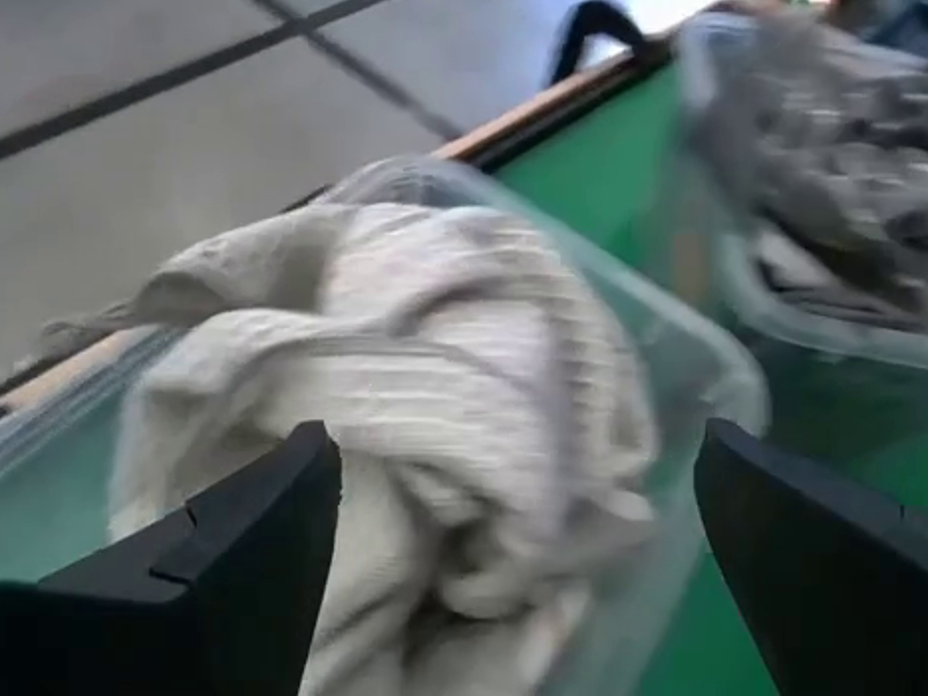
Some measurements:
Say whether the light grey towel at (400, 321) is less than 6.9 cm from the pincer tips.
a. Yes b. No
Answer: b. No
